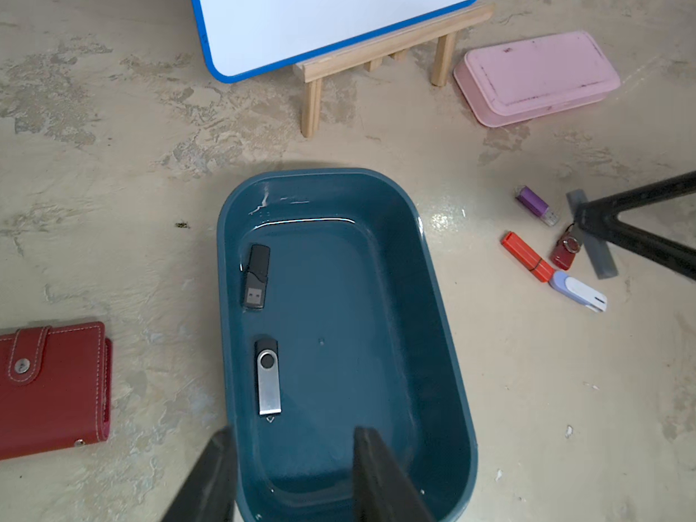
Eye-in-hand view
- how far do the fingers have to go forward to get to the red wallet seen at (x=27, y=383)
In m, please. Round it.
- 0.13 m.
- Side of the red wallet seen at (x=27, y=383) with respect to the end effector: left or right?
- Left.
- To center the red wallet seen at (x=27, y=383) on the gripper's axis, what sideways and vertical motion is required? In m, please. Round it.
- 0.19 m left; 0.12 m down.
